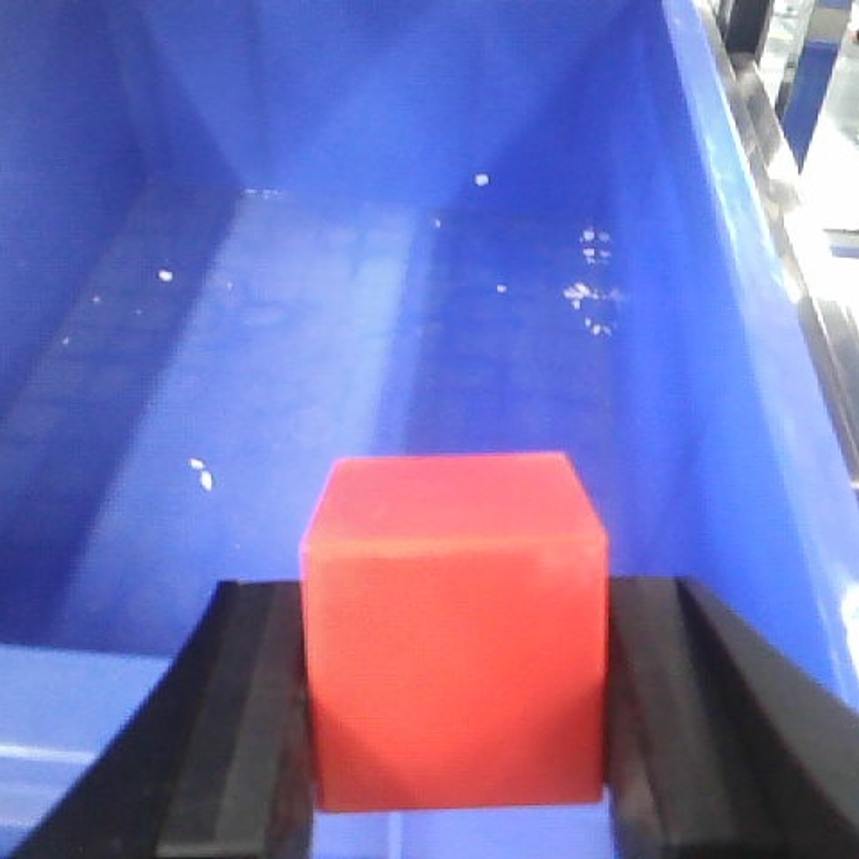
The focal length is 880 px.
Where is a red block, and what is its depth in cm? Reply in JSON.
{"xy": [457, 571], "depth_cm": 9.7}
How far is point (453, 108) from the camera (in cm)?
56.8
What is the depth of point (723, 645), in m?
0.093
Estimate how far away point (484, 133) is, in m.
0.578
